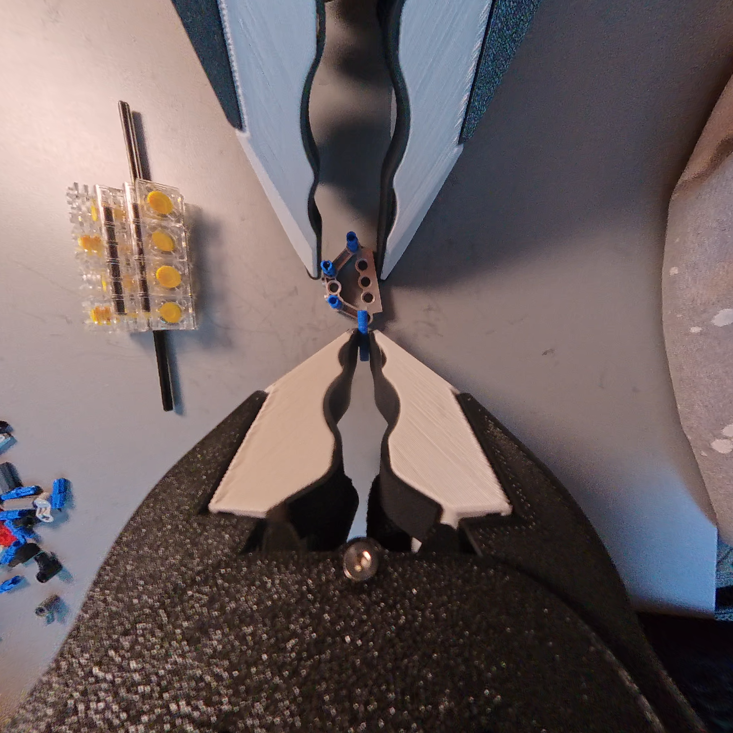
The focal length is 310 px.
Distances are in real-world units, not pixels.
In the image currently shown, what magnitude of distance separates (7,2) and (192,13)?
16.6cm

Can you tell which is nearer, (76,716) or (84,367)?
(76,716)

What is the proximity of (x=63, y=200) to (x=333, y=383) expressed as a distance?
0.590 ft

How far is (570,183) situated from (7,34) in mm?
282

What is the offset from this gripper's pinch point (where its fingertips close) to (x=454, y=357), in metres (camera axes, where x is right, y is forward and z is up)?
(0.048, 0.013, -0.009)

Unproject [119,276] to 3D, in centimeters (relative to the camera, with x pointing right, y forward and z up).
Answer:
(-11.6, 14.4, 4.2)

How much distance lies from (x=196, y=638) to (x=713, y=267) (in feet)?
0.690

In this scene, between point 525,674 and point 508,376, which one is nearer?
point 525,674

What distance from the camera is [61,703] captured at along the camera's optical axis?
4.0 centimetres

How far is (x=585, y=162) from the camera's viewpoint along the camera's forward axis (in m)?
0.152

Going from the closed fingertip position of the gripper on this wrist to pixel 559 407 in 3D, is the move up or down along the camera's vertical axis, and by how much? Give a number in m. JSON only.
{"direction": "down", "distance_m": 0.037}

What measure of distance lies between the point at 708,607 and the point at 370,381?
24.0 centimetres

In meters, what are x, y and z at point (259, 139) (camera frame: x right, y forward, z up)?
(-0.035, 0.100, 0.074)

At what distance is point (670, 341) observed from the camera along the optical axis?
153 mm

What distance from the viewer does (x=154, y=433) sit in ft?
0.568

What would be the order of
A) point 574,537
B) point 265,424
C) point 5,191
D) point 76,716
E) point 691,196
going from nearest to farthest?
point 76,716, point 574,537, point 265,424, point 691,196, point 5,191

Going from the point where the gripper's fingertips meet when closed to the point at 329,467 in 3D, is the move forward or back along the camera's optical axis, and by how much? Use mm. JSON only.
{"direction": "back", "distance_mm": 80}

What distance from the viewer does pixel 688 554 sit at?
0.177m

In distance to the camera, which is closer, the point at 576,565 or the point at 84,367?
the point at 576,565

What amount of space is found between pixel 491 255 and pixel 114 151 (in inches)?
7.79

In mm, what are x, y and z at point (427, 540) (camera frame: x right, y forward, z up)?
(12, 58, -33)

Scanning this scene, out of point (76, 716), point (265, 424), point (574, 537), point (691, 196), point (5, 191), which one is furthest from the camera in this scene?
point (5, 191)

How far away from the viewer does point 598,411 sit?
6.63 inches

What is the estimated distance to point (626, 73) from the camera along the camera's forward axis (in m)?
0.146

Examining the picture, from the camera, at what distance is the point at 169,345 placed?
0.547 ft

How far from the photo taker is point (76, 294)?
16.3 cm

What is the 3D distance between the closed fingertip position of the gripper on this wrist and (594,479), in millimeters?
151
